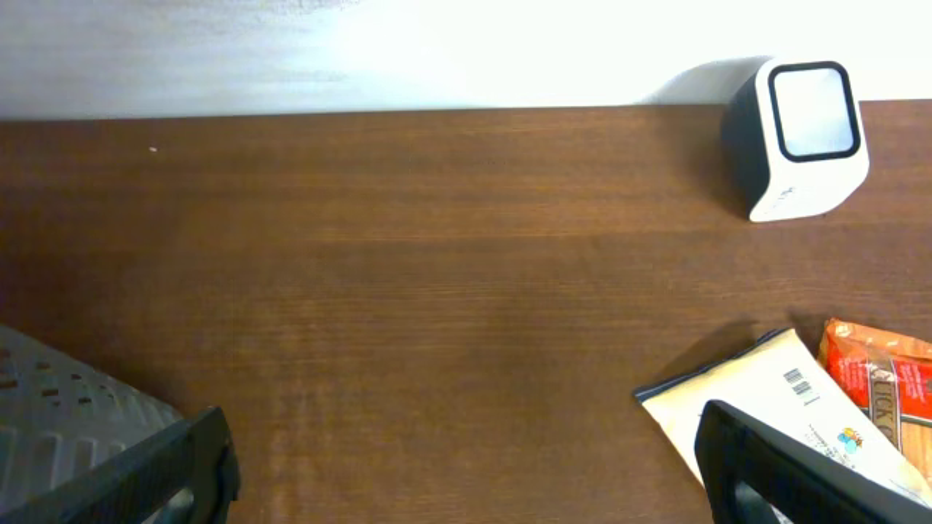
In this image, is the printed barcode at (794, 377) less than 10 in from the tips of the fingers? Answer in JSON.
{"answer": false}
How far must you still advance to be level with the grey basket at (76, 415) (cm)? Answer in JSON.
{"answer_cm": 9.3}
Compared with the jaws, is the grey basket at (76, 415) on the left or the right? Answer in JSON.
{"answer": "left"}
